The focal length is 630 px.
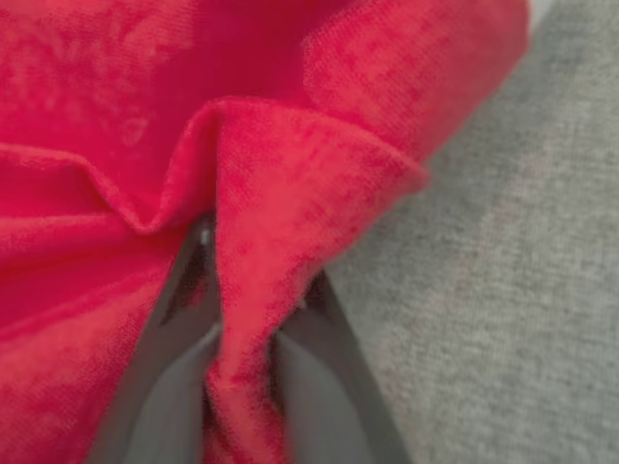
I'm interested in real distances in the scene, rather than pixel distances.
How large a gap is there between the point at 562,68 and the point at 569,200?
0.083 feet

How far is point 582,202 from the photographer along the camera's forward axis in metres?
0.104

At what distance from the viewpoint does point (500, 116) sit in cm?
11.3

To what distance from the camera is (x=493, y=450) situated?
9.4 centimetres

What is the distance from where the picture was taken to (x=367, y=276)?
0.107 meters

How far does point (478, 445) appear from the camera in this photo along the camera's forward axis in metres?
0.095

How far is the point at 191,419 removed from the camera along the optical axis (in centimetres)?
7.0

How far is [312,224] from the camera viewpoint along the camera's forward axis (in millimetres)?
79

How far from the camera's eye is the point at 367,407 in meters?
0.069

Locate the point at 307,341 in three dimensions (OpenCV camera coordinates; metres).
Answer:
(0.000, 0.013, 0.076)

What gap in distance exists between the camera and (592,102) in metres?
0.110

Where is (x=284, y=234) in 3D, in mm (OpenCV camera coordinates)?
(-3, 0, 79)

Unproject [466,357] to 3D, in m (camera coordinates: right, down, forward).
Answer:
(0.023, 0.018, 0.100)
